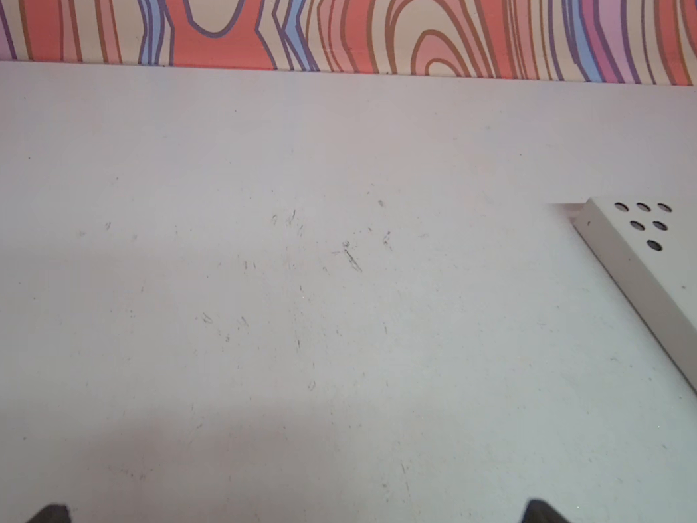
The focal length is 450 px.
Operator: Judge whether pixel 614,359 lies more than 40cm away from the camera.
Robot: no
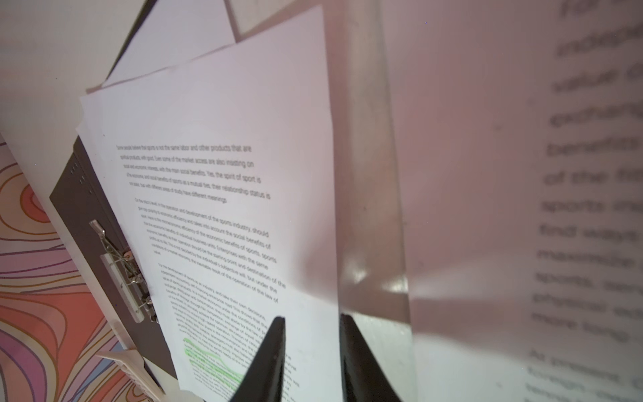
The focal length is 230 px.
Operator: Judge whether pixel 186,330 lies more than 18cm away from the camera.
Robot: yes
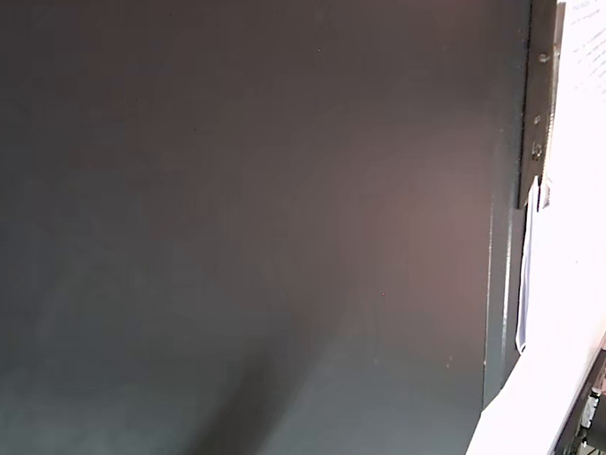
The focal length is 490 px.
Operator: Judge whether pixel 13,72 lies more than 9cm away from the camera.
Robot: no
